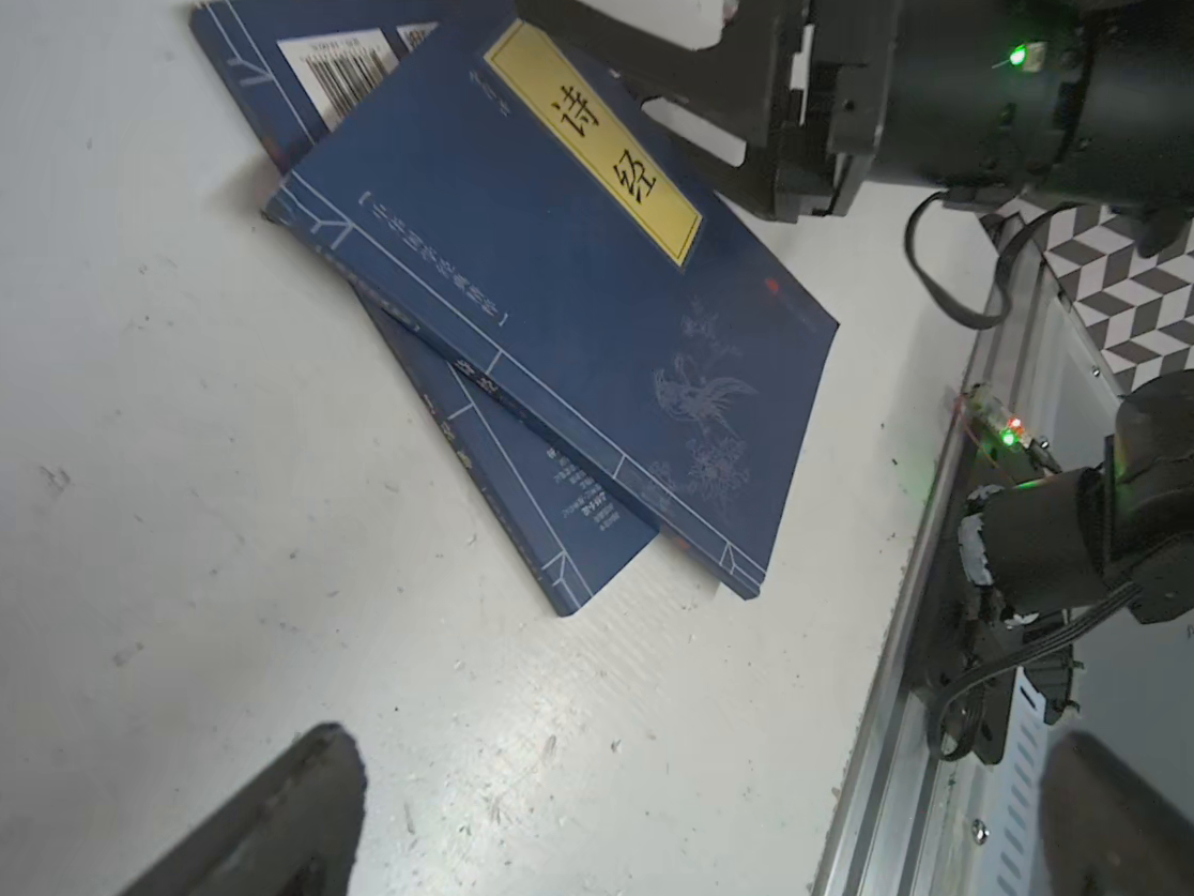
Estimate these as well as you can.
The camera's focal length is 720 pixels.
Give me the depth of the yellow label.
I'd say 26.0 cm.
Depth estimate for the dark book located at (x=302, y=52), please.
Somewhere near 22.8 cm.
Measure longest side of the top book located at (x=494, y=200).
I'd guess 20.4 cm.
